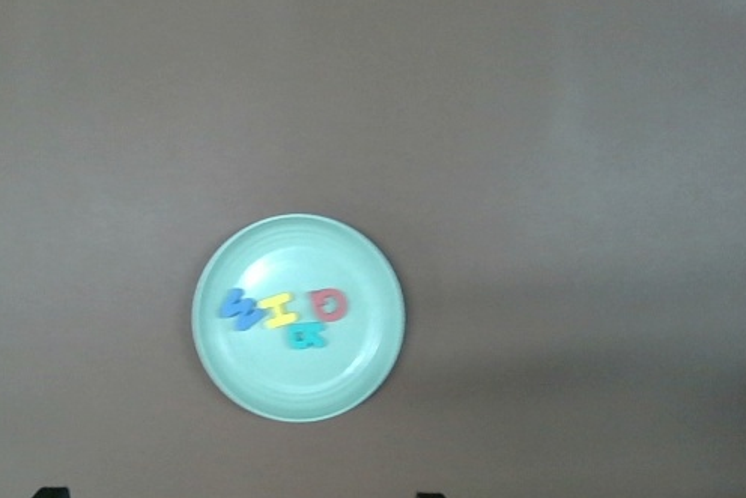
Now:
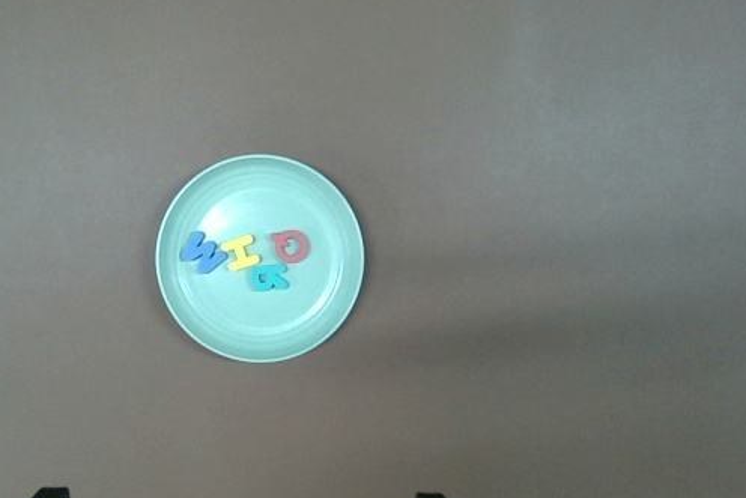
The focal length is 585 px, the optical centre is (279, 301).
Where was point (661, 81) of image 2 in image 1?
[713, 140]
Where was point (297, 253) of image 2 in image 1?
[334, 311]
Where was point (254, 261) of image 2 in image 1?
[292, 319]
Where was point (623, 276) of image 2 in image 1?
[678, 340]
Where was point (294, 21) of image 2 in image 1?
[334, 84]
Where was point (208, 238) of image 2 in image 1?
[246, 295]
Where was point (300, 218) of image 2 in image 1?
[338, 277]
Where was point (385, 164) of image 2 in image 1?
[425, 224]
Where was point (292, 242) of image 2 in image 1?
[330, 301]
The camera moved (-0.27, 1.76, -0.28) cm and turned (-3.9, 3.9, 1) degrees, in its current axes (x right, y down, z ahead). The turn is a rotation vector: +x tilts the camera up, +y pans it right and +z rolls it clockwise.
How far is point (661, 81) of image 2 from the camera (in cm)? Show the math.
Same point in image 1: (713, 140)
Lens distortion: small
Without the rotation = (713, 140) rotated by (3.9, -3.9, -1) degrees = (659, 98)
Shift in y = 98 - 81 = 17 px
Pixels from centre = 98 - 301 = -203 px
Depth = (focal length * move down - pixels from centre * move ahead) / shift = (585 * 1.76 - (-203) * (-0.28)) / 17 = (1029.6 - 56.84) / 17 = 972.76 / 17 = 57.2 cm
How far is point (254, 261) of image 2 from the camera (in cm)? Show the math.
Same point in image 1: (292, 319)
Lens distortion: small
Without the rotation = (292, 319) rotated by (3.9, -3.9, -1) degrees = (252, 279)
Shift in y = 279 - 261 = 18 px
Pixels from centre = 279 - 301 = -22 px
Depth = (focal length * move down - pixels from centre * move ahead) / shift = (585 * 1.76 - (-22) * (-0.28)) / 18 = (1029.6 - 6.16) / 18 = 1023.44 / 18 = 56.9 cm
